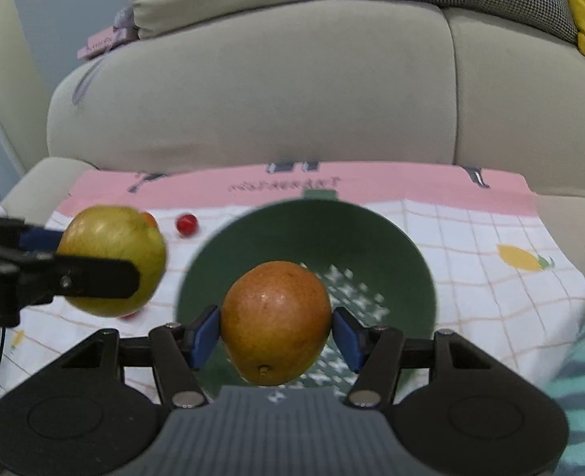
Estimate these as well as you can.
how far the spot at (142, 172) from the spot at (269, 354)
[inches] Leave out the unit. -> 22.6
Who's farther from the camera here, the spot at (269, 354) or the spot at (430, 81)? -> spot at (430, 81)
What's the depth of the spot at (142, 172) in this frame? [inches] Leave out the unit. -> 22.3
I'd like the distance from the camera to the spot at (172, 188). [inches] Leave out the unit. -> 19.0
